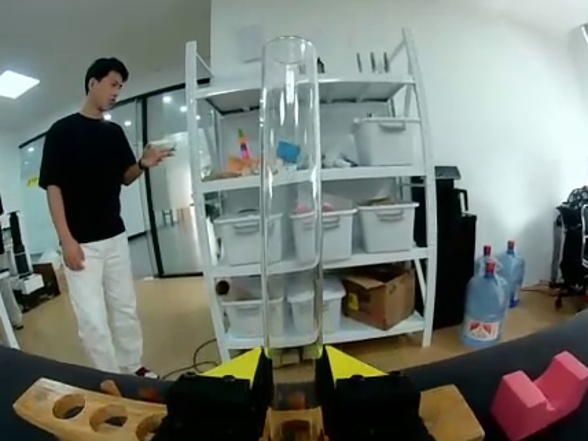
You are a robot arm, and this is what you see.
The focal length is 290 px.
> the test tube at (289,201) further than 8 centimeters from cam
yes
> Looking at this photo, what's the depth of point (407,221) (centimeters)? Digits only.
131
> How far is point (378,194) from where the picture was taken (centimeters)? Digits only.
180
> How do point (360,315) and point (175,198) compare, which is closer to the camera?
point (360,315)
